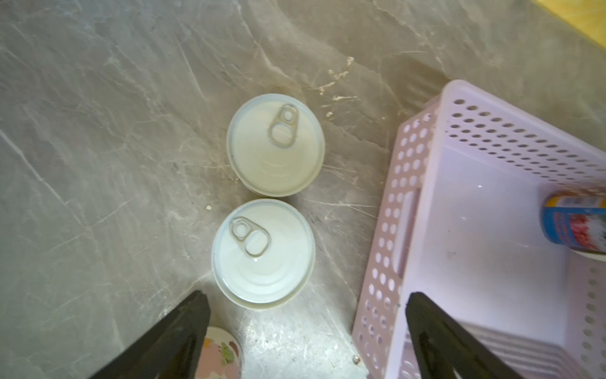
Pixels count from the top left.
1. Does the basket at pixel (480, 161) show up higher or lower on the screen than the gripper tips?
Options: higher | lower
higher
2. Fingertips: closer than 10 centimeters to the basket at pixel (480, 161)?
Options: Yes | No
No
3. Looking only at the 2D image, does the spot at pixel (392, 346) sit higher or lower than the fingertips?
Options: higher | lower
lower
